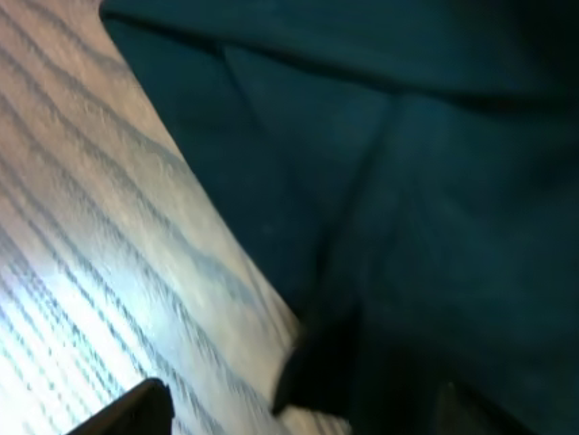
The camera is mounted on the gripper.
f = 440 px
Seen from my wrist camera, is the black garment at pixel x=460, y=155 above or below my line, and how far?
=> 3.7 cm up
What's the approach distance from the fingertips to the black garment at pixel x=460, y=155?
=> around 7.4 cm
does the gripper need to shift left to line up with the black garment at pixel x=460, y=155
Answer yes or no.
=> no
